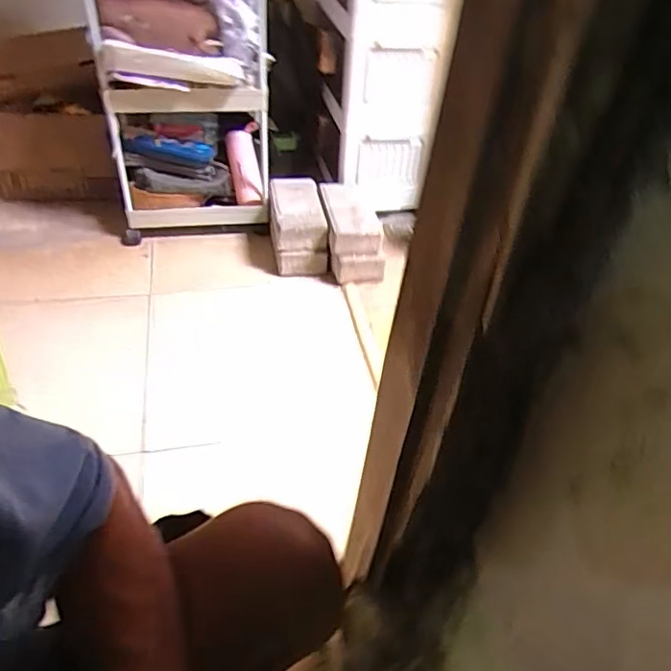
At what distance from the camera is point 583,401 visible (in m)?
0.273

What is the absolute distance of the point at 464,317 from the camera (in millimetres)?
273

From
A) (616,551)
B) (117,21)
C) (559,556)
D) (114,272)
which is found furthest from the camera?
(114,272)

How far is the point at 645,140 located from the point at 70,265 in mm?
1305

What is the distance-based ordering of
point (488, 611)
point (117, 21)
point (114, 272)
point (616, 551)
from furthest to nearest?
point (114, 272)
point (117, 21)
point (488, 611)
point (616, 551)

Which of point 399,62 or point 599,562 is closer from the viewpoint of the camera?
point 599,562

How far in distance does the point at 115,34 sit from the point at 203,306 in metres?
0.551

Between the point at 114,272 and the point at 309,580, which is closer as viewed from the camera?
the point at 309,580

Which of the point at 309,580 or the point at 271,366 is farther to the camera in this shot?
the point at 271,366

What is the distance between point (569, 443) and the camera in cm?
28.6

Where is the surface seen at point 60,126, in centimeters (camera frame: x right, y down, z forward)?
(-65.8, -50.3, 139.2)

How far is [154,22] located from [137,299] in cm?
53.3

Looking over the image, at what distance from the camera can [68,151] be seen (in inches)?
55.32

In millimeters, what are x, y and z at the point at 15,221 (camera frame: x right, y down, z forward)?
(-755, -271, 1382)

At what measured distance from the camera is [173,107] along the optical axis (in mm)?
1150

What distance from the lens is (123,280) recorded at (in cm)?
124.6

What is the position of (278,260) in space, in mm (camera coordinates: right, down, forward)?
(-123, -164, 1258)

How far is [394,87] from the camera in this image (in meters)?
1.207

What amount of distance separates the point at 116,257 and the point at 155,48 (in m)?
0.456

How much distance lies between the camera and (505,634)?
1.199ft

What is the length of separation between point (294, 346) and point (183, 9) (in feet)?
2.331

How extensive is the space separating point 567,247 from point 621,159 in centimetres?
4.9

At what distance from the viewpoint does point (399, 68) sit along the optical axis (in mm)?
1183
